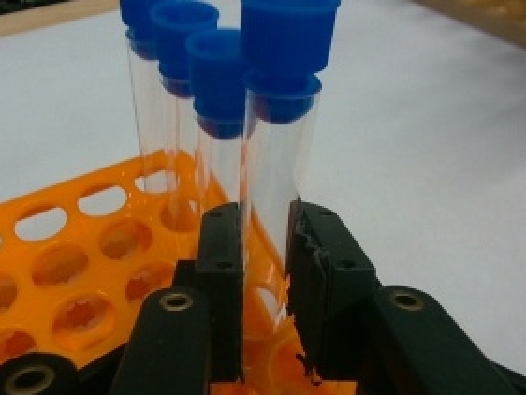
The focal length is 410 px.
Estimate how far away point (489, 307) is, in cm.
17.9
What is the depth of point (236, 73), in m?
0.070
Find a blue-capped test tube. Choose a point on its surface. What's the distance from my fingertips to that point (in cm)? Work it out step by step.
Where the fingertips would meet: pixel (263, 252), depth: about 11.4 cm
Blue-capped test tube: pixel (218, 66), depth: about 6.9 cm
Ahead = object depth - fingertip depth = 6.9 - 11.4 = -4.5 cm
Right of the fingertips: about -1.1 cm
Down from the fingertips: about -3.4 cm
Distance = sqrt(ahead^2 + right^2 + down^2) = sqrt((-4.5)^2 + (-1.1)^2 + (-3.4)^2) = 5.7 cm
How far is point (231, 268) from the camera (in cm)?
7.7
